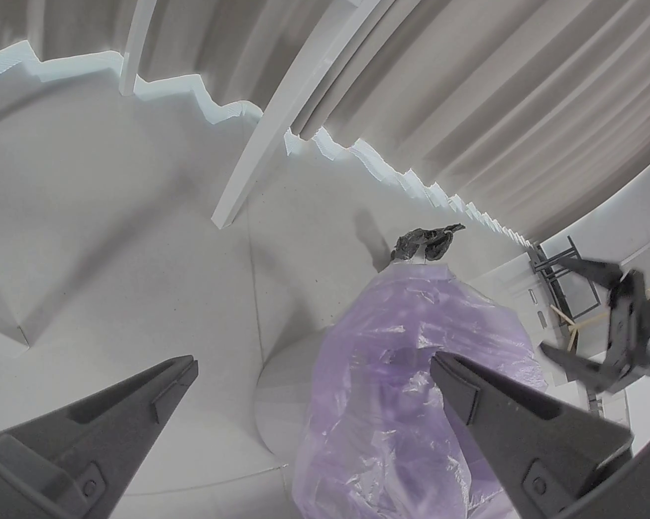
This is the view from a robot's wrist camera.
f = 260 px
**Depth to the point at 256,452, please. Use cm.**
It's roughly 28.0cm from the lens.

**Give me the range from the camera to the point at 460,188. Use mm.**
Close to 1032mm.

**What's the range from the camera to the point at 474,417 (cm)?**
Approximately 7.2cm.

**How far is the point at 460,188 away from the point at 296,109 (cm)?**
Approximately 102.5cm.

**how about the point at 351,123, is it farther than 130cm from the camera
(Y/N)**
N

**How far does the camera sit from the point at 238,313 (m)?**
Roughly 0.354m.

